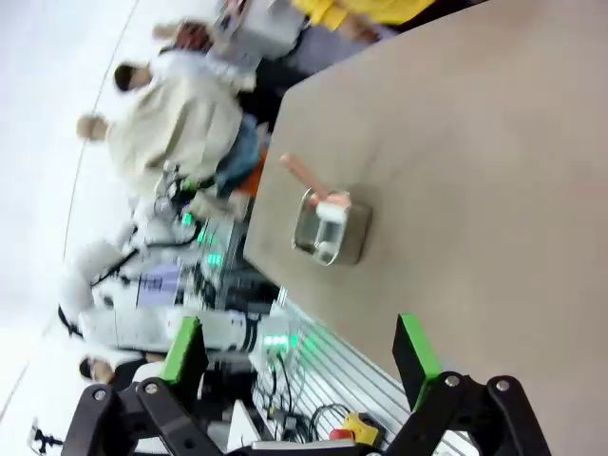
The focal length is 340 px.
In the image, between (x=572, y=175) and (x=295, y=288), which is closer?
(x=572, y=175)

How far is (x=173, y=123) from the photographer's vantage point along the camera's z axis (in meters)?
1.45

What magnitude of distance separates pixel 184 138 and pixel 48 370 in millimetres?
3457

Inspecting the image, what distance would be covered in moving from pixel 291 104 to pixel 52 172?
3.95m

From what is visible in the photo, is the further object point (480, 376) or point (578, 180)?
point (480, 376)

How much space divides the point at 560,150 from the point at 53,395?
4.26 meters

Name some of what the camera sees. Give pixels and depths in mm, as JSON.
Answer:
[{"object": "pan", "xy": [357, 242], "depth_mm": 573}]

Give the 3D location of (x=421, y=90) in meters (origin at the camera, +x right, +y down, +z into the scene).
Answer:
(0.198, -0.244, 0.530)

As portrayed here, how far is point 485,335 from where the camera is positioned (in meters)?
0.35

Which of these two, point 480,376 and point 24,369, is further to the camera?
point 24,369

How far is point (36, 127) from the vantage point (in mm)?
3254

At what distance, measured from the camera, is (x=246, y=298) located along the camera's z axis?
7.851ft

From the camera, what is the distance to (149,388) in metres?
0.09

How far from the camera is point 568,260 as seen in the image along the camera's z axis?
27.5cm

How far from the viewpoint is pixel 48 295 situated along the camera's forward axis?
11.921ft

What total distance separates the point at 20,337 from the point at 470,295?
4.92 m

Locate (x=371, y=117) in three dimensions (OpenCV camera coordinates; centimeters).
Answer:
(13.3, -23.2, 65.1)

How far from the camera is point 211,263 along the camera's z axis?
2.10m
